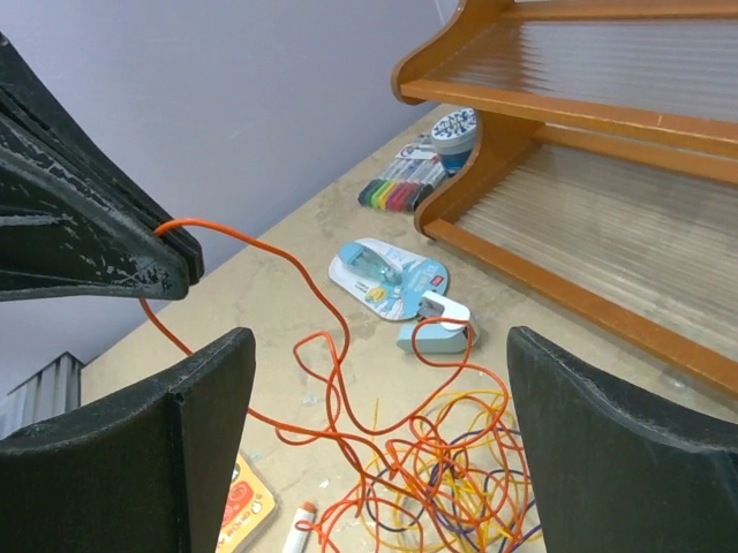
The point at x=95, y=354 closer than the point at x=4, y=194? no
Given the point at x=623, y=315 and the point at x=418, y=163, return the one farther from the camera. the point at x=418, y=163
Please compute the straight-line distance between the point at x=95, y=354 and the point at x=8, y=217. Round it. 28 inches
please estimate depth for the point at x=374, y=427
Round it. 16 inches
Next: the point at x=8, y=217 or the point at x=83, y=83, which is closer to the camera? the point at x=8, y=217
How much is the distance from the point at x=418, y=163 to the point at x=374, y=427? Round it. 14 inches
